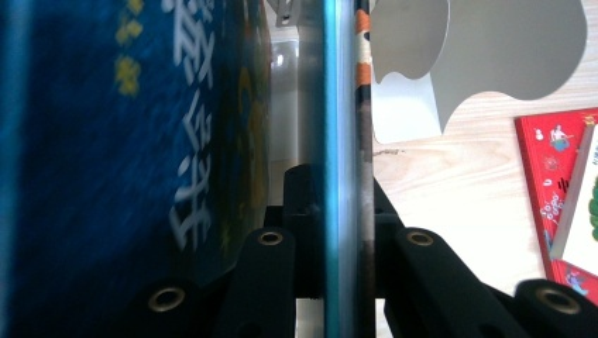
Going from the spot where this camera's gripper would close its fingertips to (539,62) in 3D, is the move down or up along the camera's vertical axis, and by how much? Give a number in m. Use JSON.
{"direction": "up", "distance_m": 0.089}

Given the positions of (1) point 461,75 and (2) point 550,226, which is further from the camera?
(2) point 550,226

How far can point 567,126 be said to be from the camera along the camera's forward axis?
0.381m

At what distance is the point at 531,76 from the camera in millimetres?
245

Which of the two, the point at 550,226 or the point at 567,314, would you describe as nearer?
the point at 567,314

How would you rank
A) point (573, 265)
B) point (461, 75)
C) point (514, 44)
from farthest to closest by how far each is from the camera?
point (573, 265) > point (461, 75) > point (514, 44)

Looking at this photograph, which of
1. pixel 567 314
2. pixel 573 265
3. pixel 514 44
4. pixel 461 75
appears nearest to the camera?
pixel 567 314

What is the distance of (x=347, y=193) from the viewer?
67 millimetres

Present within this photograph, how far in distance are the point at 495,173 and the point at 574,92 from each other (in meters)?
0.170

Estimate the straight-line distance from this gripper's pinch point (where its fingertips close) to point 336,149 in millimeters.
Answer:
45

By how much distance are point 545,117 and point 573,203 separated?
0.108m

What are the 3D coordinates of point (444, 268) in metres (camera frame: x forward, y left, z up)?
(0.061, -0.030, -0.020)

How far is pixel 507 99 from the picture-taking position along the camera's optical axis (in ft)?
1.264

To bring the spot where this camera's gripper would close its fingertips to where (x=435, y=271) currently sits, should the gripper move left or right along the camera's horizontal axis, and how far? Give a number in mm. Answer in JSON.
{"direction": "right", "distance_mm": 17}

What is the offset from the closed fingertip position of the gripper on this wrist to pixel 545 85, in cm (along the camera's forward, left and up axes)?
(12.3, -18.1, 7.2)

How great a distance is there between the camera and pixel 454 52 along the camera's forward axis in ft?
1.067

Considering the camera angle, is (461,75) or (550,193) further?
(550,193)

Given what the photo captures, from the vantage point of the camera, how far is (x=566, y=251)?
34.5 centimetres

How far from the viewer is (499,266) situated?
1.178 ft

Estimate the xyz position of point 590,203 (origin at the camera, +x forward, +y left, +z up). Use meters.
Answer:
(0.357, -0.345, -0.041)

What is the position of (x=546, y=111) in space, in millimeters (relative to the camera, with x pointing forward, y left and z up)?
(393, -323, 74)

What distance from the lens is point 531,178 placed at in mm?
371

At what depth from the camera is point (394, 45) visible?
29.0 centimetres

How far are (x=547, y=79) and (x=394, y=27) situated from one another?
13.0 cm

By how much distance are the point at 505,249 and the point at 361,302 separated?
0.386 metres

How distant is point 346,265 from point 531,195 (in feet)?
1.360

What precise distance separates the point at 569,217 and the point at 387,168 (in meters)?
0.224
